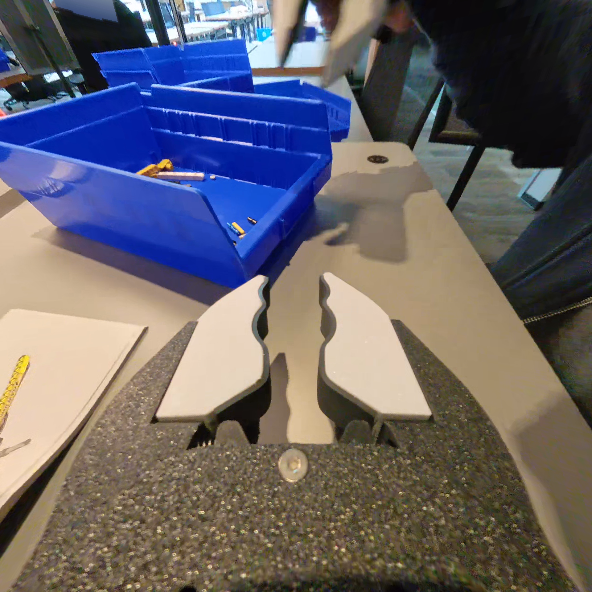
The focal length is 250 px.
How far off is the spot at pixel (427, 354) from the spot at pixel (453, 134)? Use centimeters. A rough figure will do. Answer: 72
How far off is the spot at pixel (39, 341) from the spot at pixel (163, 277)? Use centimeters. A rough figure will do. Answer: 10
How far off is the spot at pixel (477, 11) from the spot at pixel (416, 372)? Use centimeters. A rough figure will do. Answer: 36
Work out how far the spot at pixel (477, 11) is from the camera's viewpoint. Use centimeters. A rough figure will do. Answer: 23
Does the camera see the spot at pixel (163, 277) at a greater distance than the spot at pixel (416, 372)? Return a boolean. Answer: true
